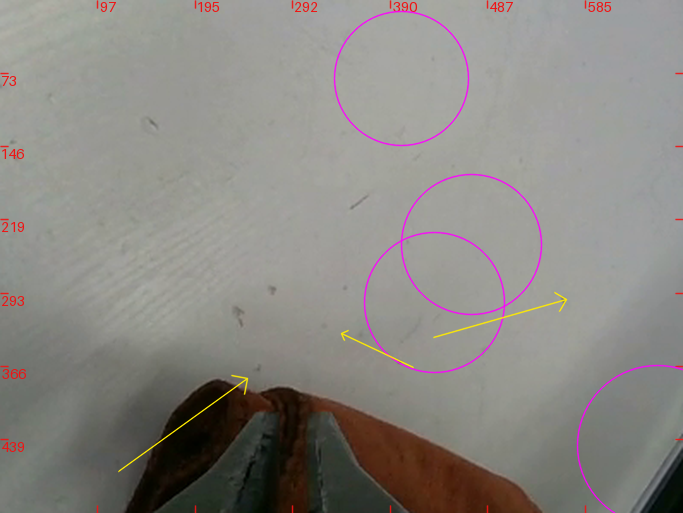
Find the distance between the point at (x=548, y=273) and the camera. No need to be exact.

32 centimeters

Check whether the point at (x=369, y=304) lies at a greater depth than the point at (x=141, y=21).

yep

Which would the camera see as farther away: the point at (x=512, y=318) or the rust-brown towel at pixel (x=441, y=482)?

the point at (x=512, y=318)

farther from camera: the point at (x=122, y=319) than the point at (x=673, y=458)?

nope

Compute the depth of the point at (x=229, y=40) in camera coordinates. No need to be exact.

21 centimeters

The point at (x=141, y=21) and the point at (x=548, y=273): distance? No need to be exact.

22 centimeters

